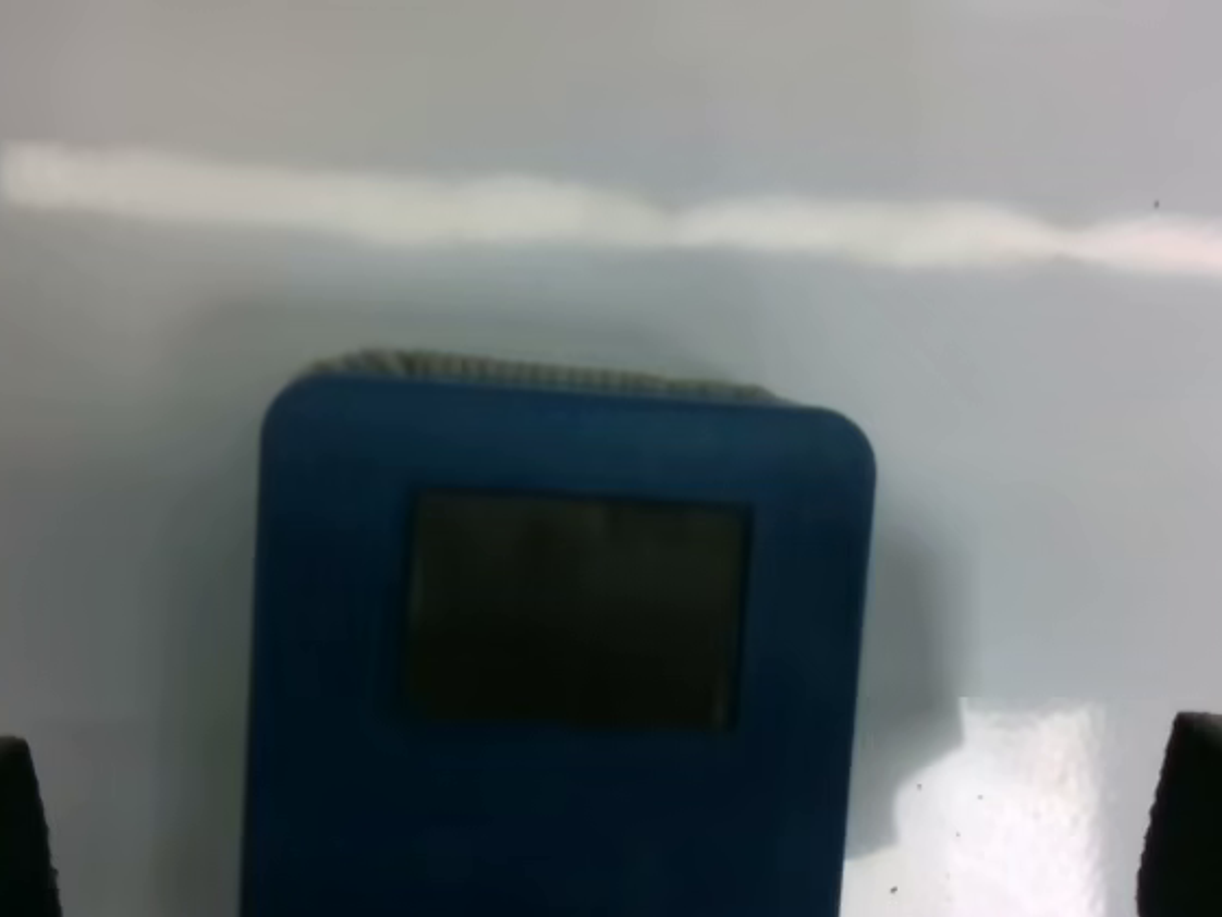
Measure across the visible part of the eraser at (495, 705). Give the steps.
Actual size: about 5.1 cm
Opposite edges: (252, 695), (853, 721)
Apparent size = sqrt((853 - 252)^2 + (721 - 695)^2) = 602 px
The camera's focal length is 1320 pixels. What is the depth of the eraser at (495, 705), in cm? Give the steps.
Depth = focal length * actual size / apparent size = 1320 * 5.1 / 602 = 11.2 cm
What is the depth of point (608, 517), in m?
0.112
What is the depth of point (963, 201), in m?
0.138
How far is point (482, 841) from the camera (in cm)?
11.2
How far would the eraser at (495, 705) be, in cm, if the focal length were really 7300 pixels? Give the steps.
Depth = focal length * actual size / apparent size = 7300 * 5.1 / 602 = 61.8 cm
